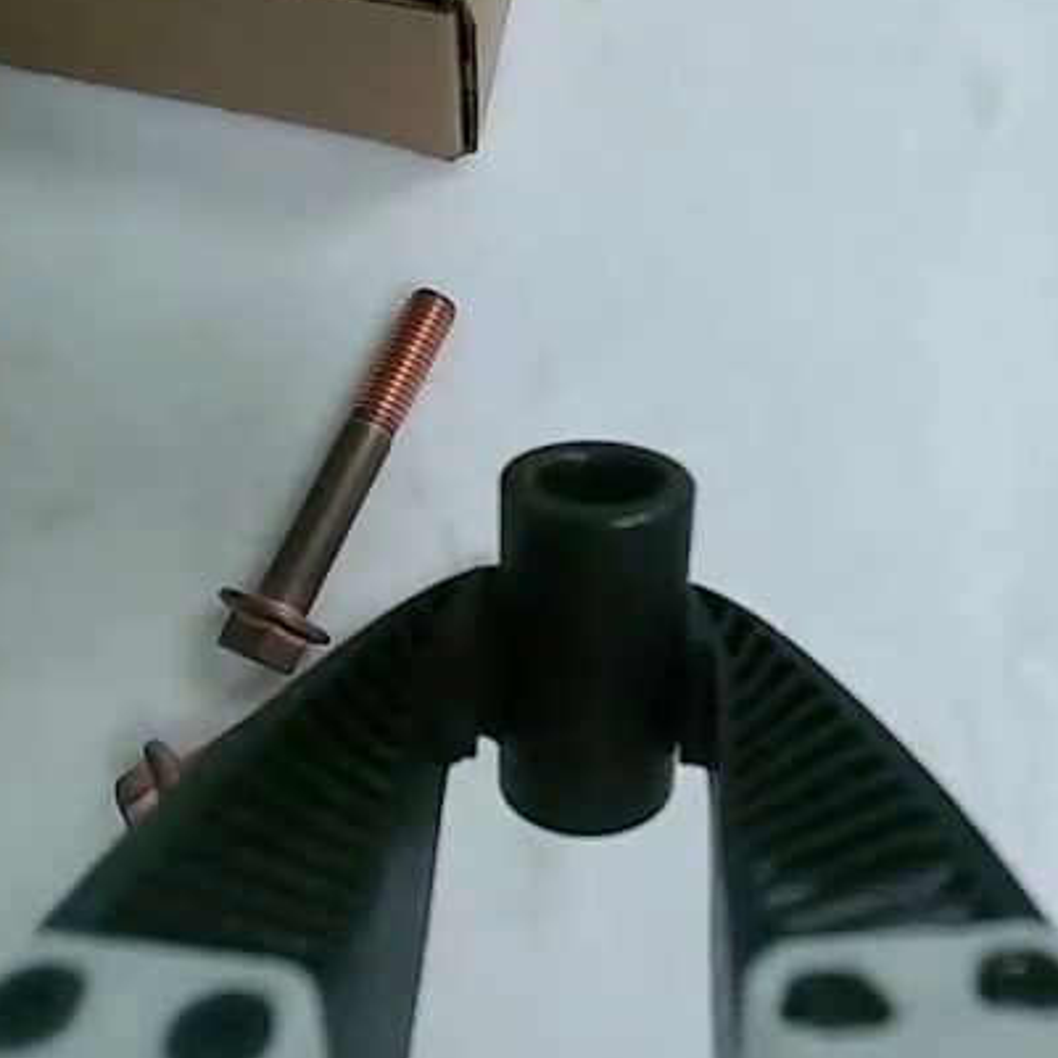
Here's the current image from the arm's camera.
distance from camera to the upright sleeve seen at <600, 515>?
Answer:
119 millimetres.
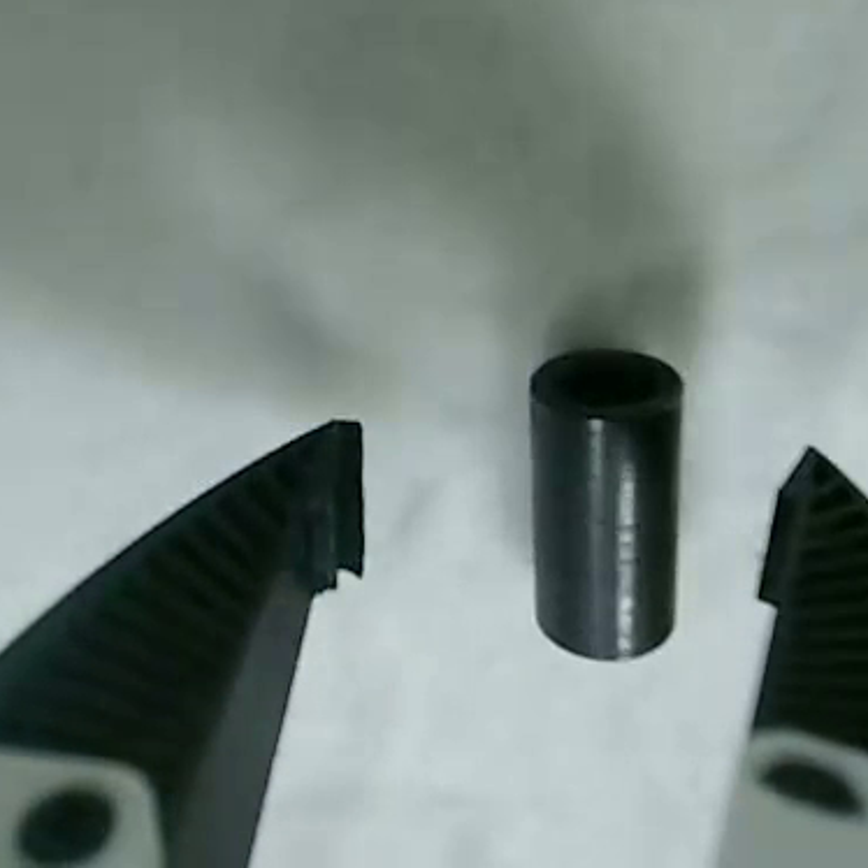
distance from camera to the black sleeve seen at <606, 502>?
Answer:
131 millimetres.
